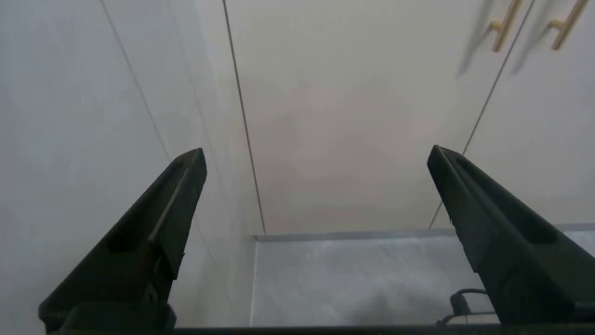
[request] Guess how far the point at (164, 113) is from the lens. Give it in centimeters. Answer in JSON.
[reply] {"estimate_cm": 27.6}
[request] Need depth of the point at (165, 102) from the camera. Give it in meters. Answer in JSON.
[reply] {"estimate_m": 0.279}
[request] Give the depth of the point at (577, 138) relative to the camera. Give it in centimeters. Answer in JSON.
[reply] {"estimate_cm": 49.4}
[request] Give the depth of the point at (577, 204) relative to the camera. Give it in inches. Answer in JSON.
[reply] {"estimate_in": 23.8}
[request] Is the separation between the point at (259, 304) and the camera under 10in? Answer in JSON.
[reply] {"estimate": false}
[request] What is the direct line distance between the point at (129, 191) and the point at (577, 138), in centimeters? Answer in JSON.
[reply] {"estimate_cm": 64.9}
